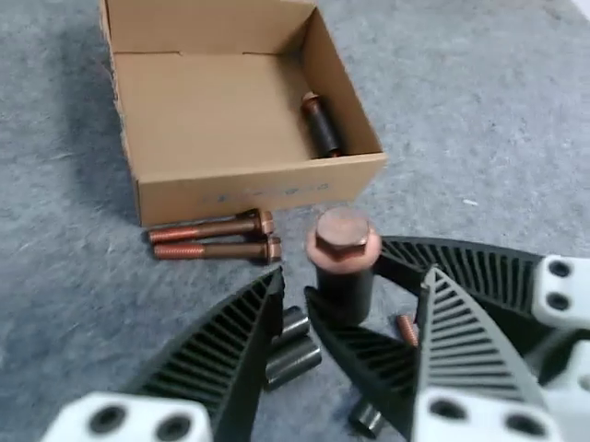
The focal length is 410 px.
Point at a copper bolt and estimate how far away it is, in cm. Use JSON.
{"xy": [254, 221], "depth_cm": 26.1}
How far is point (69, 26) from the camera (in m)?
0.31
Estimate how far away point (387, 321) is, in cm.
26.8
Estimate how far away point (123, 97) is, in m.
0.29
